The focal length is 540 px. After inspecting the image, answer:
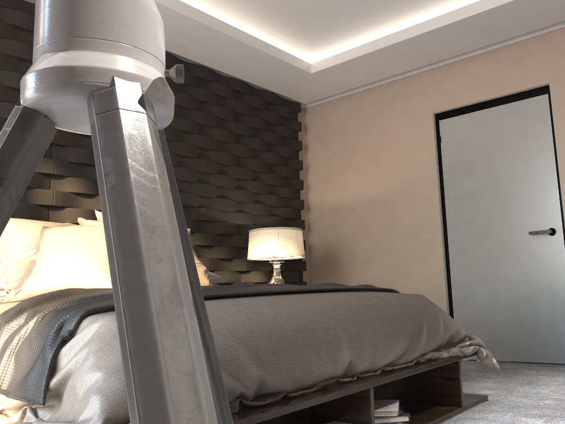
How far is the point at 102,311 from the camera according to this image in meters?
1.67

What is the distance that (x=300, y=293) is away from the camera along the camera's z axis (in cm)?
223

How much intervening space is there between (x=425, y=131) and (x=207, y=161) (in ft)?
6.18

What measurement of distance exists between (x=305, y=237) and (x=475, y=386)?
2587 mm

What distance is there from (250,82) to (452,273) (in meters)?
2.47

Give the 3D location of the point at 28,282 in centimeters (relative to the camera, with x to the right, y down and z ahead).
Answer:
(-109, 30, 247)

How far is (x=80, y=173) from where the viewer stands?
146 inches

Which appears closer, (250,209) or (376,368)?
(376,368)

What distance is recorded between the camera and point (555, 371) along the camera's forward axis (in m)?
3.41

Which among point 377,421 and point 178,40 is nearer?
point 377,421

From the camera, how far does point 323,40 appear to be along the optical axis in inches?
177

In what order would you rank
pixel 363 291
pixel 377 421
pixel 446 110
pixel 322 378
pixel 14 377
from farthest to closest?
pixel 446 110
pixel 363 291
pixel 377 421
pixel 322 378
pixel 14 377

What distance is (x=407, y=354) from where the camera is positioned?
2.29 m

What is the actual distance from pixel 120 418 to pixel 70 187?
8.58 feet

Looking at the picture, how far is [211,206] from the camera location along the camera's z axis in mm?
4479

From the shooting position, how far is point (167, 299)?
300 mm

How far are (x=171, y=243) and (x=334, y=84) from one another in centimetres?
484

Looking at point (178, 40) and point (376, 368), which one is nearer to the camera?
point (376, 368)

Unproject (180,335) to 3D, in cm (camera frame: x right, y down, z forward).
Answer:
(-5, 7, 29)

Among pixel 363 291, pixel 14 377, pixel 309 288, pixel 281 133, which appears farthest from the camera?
pixel 281 133

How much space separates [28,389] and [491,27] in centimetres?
373

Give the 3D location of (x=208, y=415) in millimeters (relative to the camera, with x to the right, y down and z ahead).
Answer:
(-37, 103, 280)

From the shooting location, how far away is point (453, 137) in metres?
4.46
